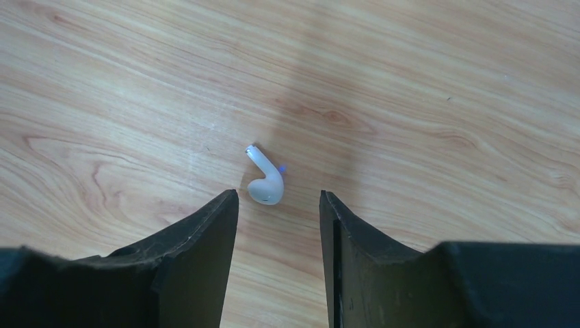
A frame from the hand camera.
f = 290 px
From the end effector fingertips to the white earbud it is 1.1cm.
